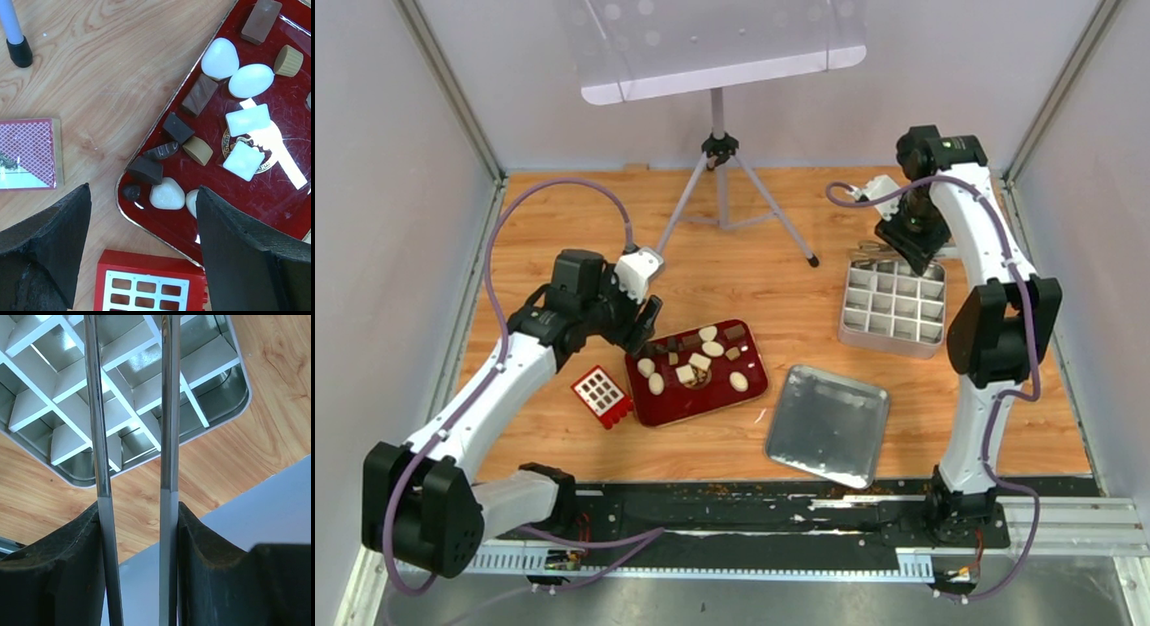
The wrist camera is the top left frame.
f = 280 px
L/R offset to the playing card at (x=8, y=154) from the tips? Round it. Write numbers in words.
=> Twelve centimetres left
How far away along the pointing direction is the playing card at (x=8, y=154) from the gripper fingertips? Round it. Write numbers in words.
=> Eight centimetres
